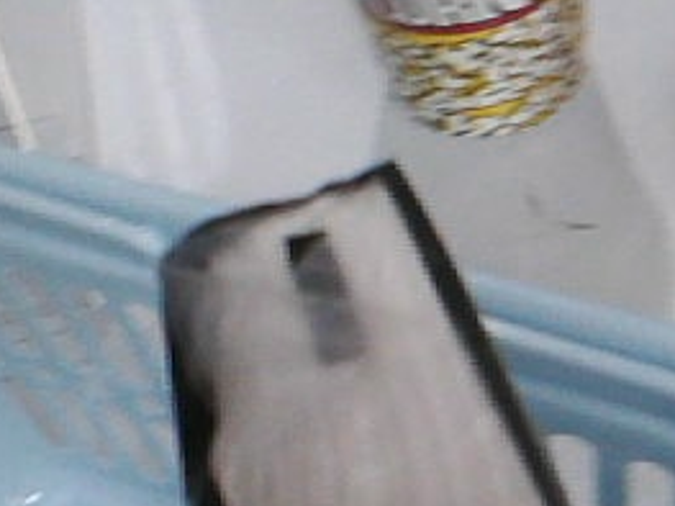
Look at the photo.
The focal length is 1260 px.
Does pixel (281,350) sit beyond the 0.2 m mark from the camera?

no

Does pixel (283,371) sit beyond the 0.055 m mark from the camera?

yes

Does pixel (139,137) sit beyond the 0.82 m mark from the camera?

no

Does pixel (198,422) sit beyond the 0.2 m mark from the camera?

no

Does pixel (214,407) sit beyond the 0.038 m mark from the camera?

yes

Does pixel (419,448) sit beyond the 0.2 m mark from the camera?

no

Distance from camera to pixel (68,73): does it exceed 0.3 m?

yes

